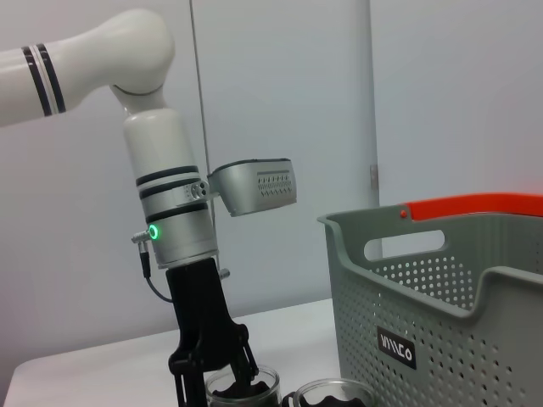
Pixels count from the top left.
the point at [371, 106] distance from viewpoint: 0.92 meters
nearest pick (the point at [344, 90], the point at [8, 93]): the point at [8, 93]
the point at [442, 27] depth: 0.74 meters
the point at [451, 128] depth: 0.74 meters
